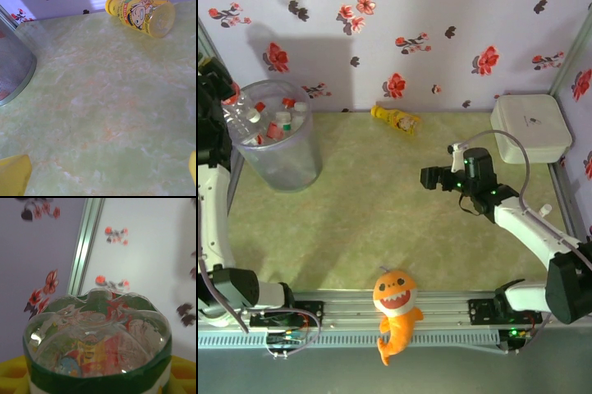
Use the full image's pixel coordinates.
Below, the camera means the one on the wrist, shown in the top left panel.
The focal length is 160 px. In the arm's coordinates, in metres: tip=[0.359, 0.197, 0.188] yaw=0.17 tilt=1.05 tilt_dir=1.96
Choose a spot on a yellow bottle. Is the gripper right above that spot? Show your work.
Yellow bottle: at (142, 14)
Going straight down, the gripper lands at: (153, 183)
Error right in the image ≈ 0.039 m (measured in the arm's xy plane; from this camera angle, the point appears left of the landing spot)
Error up in the image ≈ 0.284 m
Image right, in the arm's axes = (cos(yaw), sin(yaw)) = (cos(0.17), sin(0.17)) = (0.986, 0.169)
Image up, in the arm's axes = (-sin(yaw), cos(yaw)) = (-0.169, 0.986)
Move = error right * image right + error up * image up = 0.039 * (0.986, 0.169) + 0.284 * (-0.169, 0.986) = (-0.010, 0.287) m
Goal = tip + move = (0.359, 0.197) + (-0.010, 0.287) = (0.349, 0.484) m
Length of the move = sqrt((-0.010)^2 + 0.287^2) = 0.287 m
Lined up (within 0.02 m)? 0.287 >= 0.02, so no
